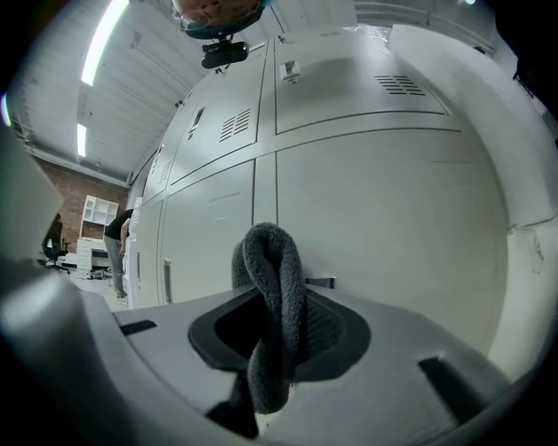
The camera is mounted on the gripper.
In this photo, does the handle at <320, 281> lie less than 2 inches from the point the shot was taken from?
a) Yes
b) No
b
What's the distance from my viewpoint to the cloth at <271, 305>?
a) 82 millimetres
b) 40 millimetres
a
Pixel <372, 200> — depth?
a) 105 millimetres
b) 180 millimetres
a
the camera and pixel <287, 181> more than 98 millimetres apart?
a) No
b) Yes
b
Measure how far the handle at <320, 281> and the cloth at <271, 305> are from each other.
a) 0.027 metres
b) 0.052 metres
b
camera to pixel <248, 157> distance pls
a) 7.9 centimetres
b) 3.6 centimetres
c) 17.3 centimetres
c
